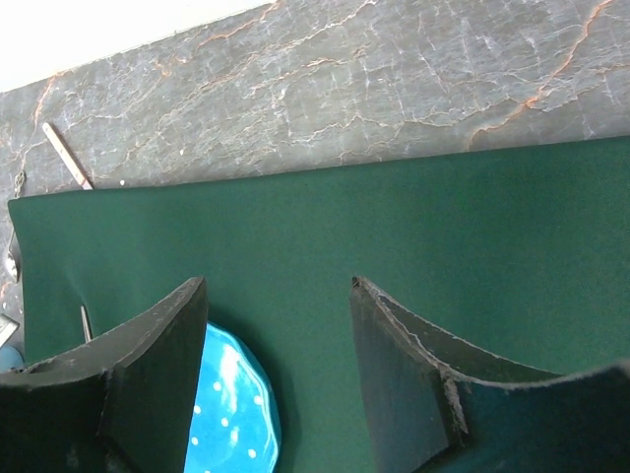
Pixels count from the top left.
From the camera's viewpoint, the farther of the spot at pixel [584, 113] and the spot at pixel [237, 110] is the spot at pixel [237, 110].
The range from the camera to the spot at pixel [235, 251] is 15 inches.
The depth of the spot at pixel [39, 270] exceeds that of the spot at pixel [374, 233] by 8 inches.
